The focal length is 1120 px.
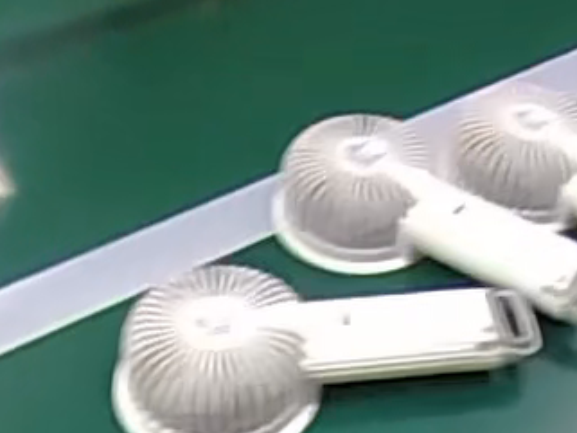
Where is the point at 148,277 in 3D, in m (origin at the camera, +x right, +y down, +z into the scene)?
(-0.071, 0.031, 0.576)

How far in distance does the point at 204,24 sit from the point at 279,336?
1.288 ft

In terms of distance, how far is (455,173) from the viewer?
57.5 cm

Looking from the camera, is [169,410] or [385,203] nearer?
[169,410]

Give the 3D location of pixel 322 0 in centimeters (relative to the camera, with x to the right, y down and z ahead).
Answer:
(2.7, -16.5, 84.3)

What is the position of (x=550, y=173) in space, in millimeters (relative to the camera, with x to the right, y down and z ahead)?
(135, -22, 569)

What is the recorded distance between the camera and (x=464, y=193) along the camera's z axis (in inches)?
22.05

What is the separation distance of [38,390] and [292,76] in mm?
461

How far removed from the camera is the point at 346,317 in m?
0.50

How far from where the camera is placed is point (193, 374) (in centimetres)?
47.3

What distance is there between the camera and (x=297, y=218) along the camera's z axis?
1.850 feet

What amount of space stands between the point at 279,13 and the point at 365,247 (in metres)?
0.33

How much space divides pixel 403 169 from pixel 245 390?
147 millimetres

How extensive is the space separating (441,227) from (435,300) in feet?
0.18

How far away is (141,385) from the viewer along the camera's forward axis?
1.581 feet

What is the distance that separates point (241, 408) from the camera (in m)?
0.48

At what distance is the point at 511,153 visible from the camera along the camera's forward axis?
22.61 inches

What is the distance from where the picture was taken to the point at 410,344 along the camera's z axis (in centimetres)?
49.0

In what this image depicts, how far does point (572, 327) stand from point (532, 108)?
13.5 cm
